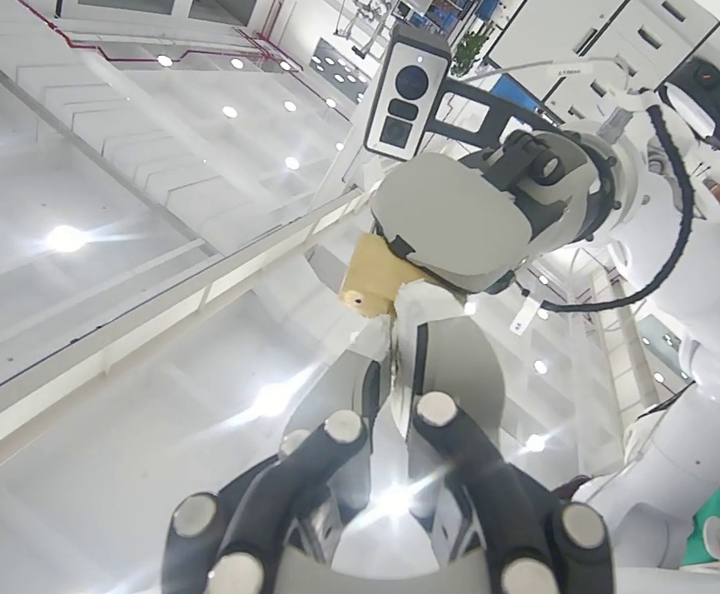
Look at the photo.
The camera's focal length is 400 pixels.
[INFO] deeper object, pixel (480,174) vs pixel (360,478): pixel (480,174)
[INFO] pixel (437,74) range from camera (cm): 22
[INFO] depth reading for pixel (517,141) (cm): 17
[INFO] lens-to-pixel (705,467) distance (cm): 42
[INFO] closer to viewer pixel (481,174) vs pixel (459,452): pixel (459,452)
